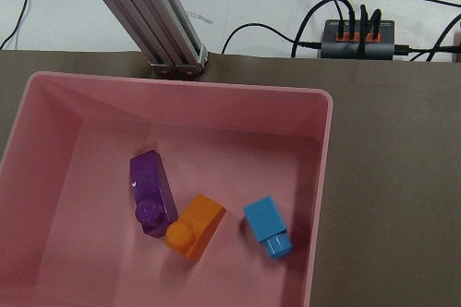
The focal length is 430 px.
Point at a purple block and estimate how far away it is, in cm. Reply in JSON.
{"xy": [156, 212], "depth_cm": 42.5}
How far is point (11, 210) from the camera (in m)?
0.45
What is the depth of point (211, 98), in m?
0.43
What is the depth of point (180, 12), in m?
0.44
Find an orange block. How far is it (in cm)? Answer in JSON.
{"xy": [189, 235], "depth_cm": 41.1}
